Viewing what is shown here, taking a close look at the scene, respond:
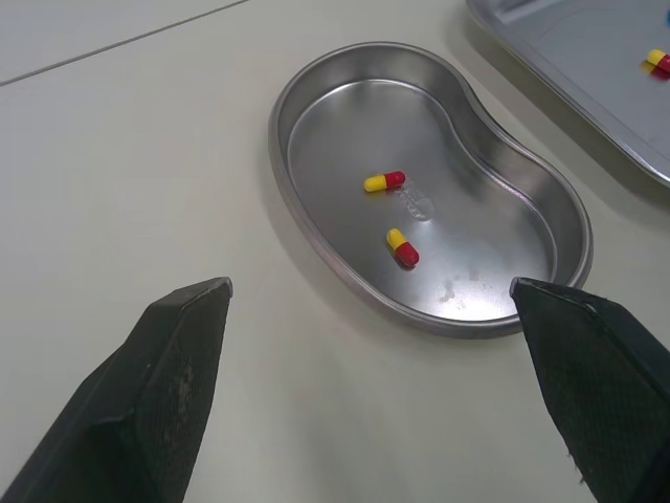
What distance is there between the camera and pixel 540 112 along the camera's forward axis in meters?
0.23

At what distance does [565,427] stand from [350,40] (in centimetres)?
24.8

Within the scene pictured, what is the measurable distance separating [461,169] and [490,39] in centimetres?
10.7

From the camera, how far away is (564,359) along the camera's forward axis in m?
0.08

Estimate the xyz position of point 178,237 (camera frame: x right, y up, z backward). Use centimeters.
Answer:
(-7.6, 0.6, -19.8)

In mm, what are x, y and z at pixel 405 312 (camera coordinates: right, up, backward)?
(27, -24, -162)

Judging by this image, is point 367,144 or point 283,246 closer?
point 283,246

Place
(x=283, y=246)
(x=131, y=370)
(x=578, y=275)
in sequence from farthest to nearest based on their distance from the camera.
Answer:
1. (x=283, y=246)
2. (x=578, y=275)
3. (x=131, y=370)

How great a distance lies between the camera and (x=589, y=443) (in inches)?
2.79

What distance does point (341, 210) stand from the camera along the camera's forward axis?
0.20 metres

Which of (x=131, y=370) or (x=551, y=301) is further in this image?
(x=551, y=301)

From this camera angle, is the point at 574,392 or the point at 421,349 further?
the point at 421,349

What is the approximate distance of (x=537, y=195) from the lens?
195 mm

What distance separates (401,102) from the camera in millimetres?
231

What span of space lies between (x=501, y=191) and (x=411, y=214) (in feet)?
0.15

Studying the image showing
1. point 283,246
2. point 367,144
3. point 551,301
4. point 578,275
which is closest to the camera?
point 551,301

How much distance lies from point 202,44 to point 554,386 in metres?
0.28

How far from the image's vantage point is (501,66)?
0.25m

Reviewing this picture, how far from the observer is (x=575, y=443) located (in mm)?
75

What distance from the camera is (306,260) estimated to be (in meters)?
0.19

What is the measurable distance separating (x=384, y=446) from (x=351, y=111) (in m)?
0.17

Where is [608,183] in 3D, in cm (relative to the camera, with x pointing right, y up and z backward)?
(13.8, 3.4, -20.9)

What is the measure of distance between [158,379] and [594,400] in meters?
0.07
